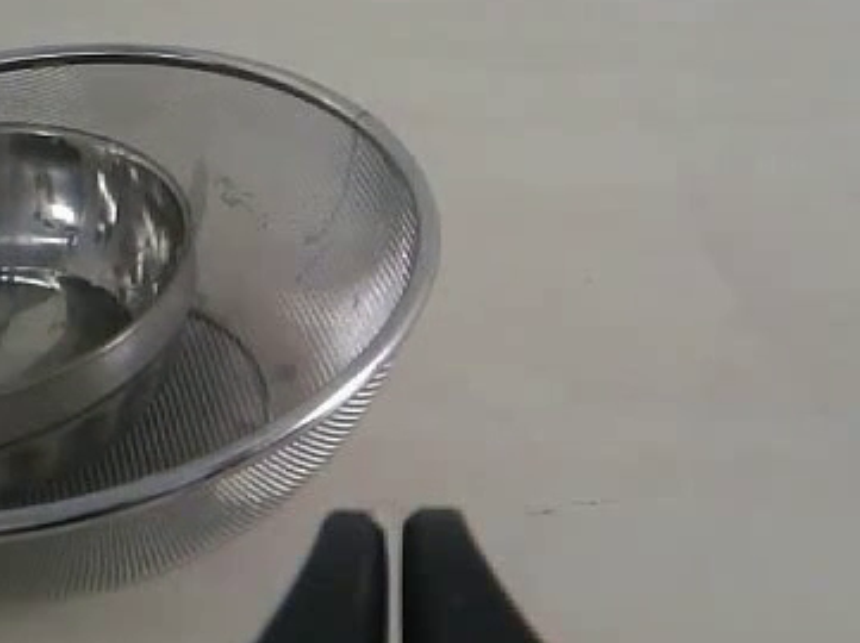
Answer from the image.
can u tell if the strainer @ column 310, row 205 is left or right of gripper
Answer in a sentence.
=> Aligning the TCP with the strainer @ column 310, row 205 requires a shift to the left.
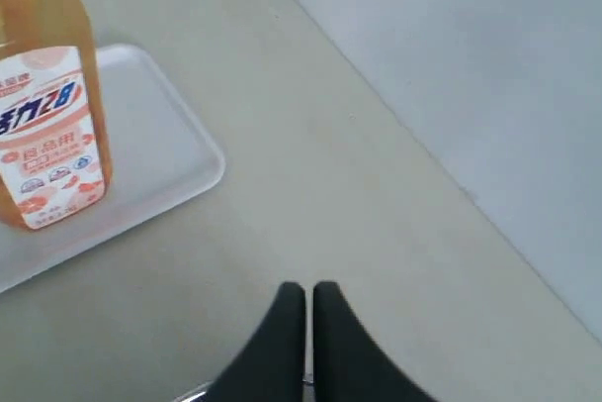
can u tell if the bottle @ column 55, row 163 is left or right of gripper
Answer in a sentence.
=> Aligning the TCP with the bottle @ column 55, row 163 requires a shift to the left.
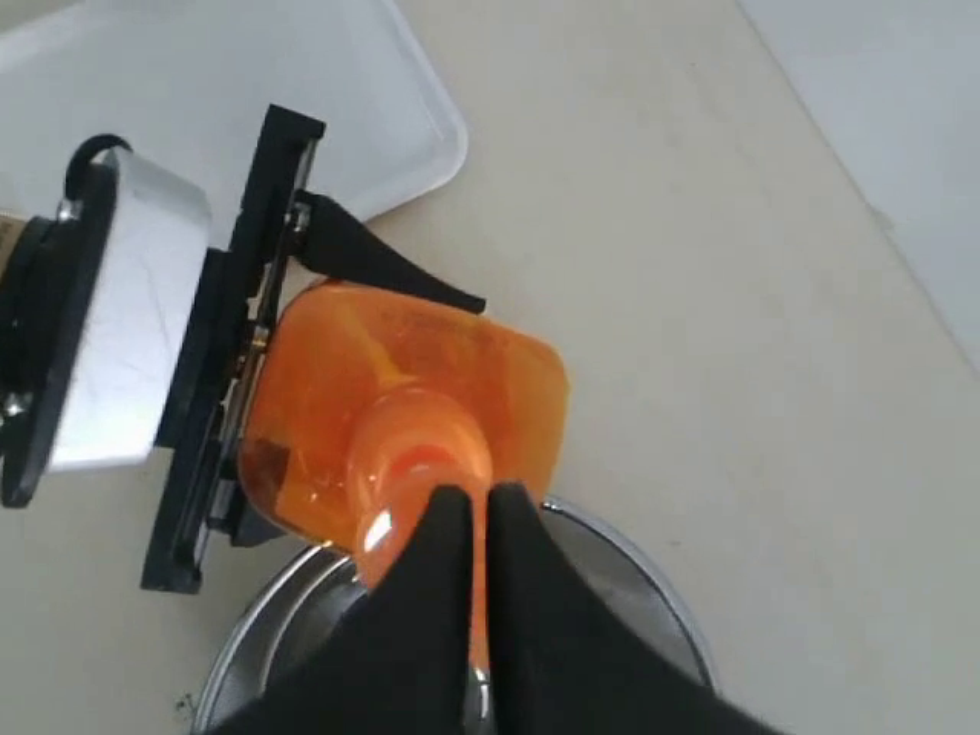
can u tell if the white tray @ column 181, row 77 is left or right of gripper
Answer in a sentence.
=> Aligning the TCP with the white tray @ column 181, row 77 requires a shift to the left.
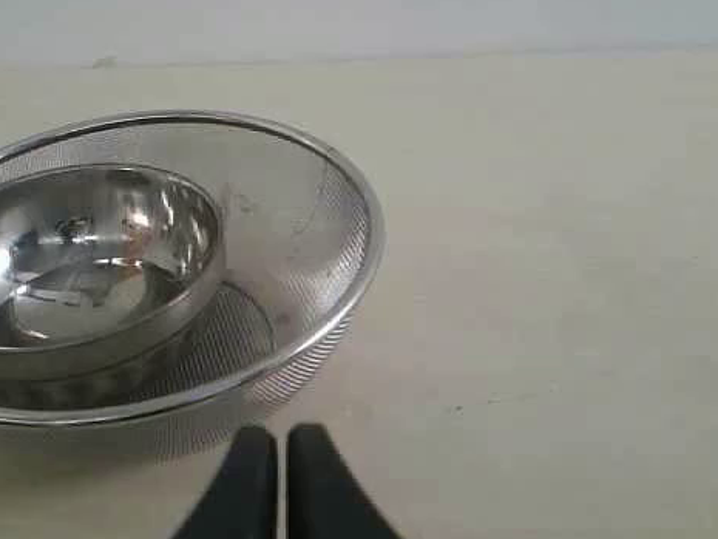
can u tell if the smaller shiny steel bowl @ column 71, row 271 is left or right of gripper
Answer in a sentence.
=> Aligning the TCP with the smaller shiny steel bowl @ column 71, row 271 requires a shift to the left.
